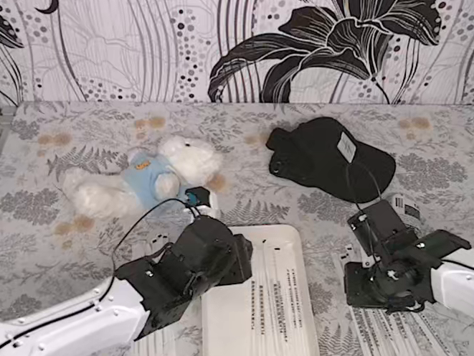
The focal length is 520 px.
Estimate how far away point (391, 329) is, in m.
0.889
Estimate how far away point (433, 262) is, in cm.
60.3
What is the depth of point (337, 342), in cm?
88.7
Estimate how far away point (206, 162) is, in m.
1.021
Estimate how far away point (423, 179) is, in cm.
111.0
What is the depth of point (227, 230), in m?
0.671
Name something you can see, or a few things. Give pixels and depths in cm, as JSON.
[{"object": "black baseball cap", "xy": [322, 153], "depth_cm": 107.4}]
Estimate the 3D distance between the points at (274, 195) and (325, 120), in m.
0.201
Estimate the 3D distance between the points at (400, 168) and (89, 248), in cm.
66.8
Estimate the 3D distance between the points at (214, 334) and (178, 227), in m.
0.228
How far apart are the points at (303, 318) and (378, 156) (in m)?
0.407
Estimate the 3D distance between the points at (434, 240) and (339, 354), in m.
0.331
